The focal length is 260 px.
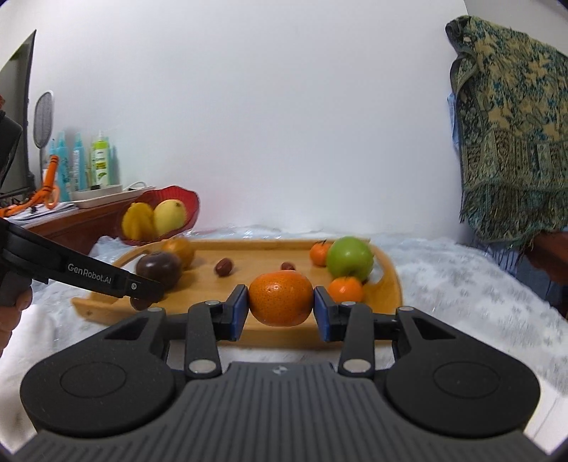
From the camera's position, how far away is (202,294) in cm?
29.9

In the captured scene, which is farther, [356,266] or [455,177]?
[455,177]

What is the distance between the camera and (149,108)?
739mm

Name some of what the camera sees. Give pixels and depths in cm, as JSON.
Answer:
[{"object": "orange mandarin", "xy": [280, 297], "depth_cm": 12.5}, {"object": "wooden sideboard", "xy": [88, 216], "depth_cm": 49.0}]

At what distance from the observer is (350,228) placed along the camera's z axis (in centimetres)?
70.9

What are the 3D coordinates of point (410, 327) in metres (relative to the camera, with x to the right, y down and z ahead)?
(0.042, 0.033, 0.075)

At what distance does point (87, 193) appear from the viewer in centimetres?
52.9

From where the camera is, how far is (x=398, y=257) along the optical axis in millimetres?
420

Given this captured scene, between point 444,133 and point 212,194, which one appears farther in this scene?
point 212,194

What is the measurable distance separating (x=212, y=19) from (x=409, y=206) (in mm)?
829

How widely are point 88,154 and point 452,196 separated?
3.637ft

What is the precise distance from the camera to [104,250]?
1.520 ft

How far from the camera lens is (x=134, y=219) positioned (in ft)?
1.566

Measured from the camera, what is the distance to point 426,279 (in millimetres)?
324

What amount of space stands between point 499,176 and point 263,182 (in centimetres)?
61.7

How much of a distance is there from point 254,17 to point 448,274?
820mm

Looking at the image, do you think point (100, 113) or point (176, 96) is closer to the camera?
point (176, 96)

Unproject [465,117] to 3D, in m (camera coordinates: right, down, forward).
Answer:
(0.486, -0.291, 0.531)
